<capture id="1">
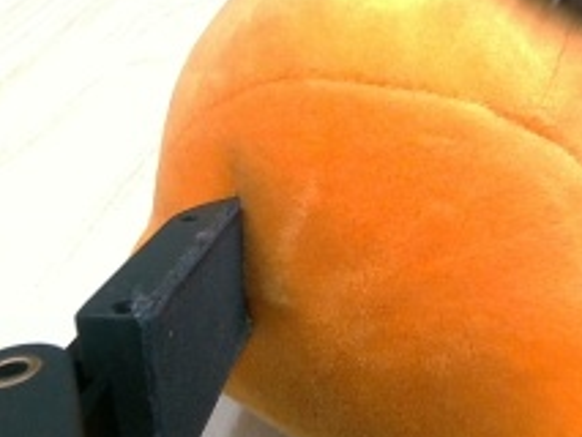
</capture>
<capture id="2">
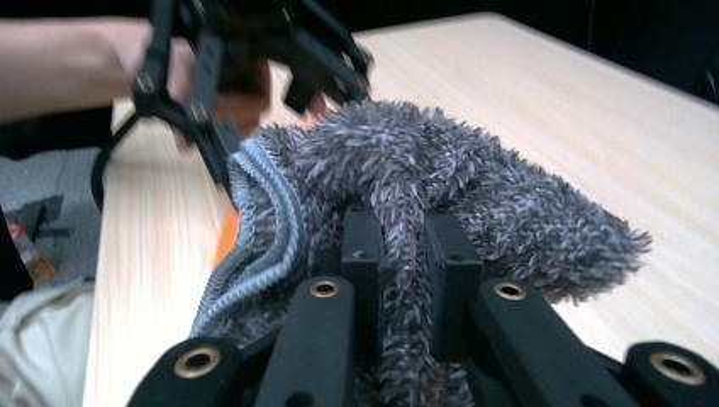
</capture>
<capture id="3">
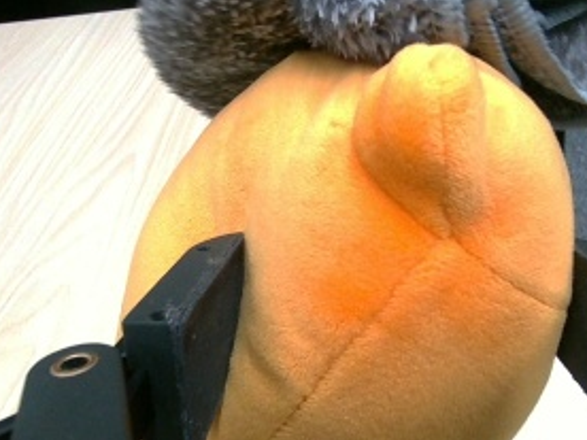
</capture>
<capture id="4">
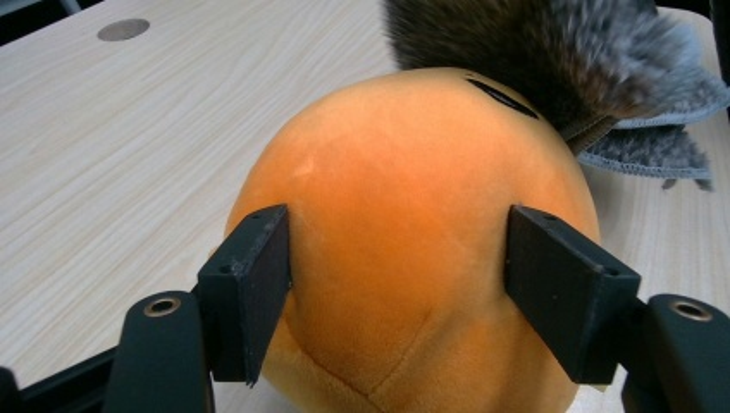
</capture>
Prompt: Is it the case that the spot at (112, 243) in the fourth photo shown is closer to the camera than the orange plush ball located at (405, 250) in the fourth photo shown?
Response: No

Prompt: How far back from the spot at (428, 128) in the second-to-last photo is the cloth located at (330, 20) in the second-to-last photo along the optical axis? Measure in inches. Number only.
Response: 1.2

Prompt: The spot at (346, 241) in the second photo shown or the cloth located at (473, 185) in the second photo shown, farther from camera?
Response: cloth located at (473, 185) in the second photo shown

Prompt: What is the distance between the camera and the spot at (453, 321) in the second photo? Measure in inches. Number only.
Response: 3.0

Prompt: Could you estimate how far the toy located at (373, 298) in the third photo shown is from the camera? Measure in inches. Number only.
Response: 2.9

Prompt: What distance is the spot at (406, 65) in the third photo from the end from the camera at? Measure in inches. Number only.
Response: 19.2

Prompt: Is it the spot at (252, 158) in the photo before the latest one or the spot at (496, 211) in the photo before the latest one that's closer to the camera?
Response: spot at (496, 211) in the photo before the latest one

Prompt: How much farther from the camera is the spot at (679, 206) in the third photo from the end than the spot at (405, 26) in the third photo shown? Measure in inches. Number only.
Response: 7.3

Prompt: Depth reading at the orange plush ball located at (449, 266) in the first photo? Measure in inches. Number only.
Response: 3.2

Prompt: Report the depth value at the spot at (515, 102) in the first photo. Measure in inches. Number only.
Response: 2.9

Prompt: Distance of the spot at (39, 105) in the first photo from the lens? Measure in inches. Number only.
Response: 8.8

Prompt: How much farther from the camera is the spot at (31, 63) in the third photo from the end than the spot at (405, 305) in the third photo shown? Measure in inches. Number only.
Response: 7.0

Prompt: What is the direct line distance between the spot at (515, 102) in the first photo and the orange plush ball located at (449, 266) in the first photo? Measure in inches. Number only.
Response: 1.0

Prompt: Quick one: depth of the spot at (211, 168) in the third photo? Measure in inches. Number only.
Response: 4.0

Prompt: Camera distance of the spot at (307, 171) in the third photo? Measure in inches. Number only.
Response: 3.2

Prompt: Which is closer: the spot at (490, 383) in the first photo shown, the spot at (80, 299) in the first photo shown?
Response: spot at (490, 383) in the first photo shown

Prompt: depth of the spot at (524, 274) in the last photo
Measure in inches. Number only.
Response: 3.3

